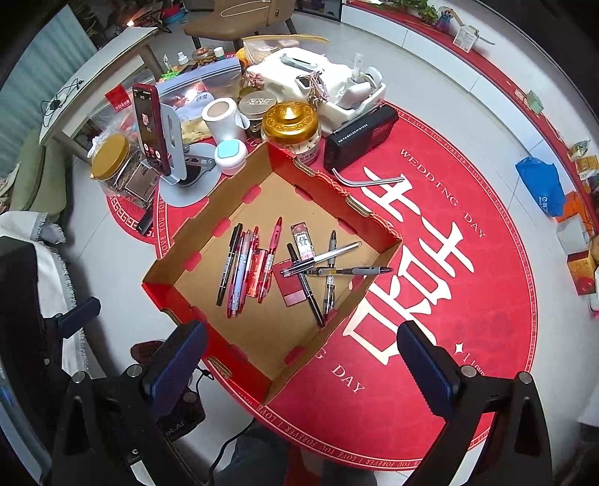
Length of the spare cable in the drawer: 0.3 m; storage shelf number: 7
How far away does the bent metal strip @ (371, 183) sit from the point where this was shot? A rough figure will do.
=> ~390 mm
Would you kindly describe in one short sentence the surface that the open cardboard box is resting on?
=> The box is resting on a round red surface with white lettering.
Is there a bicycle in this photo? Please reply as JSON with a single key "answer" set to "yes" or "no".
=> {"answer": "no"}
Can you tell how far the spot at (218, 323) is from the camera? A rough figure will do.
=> ~351 mm
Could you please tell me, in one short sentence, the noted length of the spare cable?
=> The spare cable is noted as 0.3 m long.
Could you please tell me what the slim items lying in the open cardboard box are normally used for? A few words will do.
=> Writing or drawing
